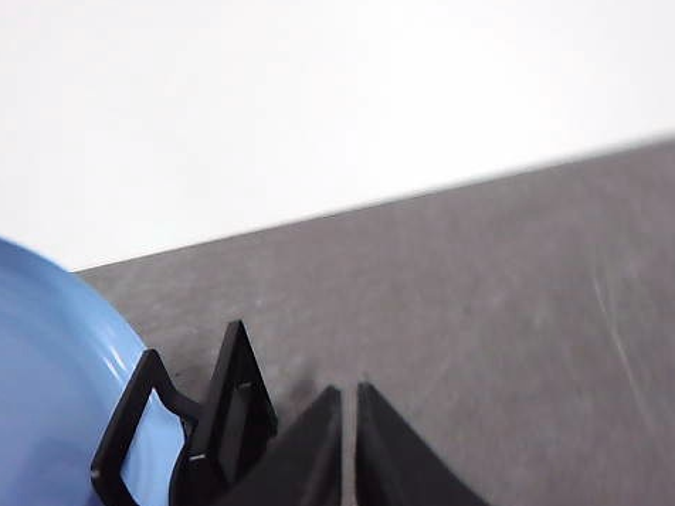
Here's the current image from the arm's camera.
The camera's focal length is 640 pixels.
**Question:** Estimate depth: point (312, 278). I need it in centimetres. Round it. Say it as you would aloud.
**Answer:** fifty-nine centimetres

**Question:** Estimate depth: point (604, 318). I need it in centimetres. Round it. Say it as you would aloud.
**Answer:** forty-two centimetres

**Question:** Estimate depth: point (583, 438). I need it in centimetres. Round it. Say it as you would aloud.
**Answer:** thirty-three centimetres

**Question:** Estimate depth: point (623, 440). I need it in centimetres. Round it. Say it as you would aloud.
**Answer:** thirty-two centimetres

**Question:** Estimate depth: point (134, 26). I need it in centimetres. Round it. Say it as you would aloud.
**Answer:** sixty-four centimetres

**Question:** Estimate depth: point (82, 206). I need it in centimetres. Round it. Say it as you would aloud.
**Answer:** seventy-three centimetres

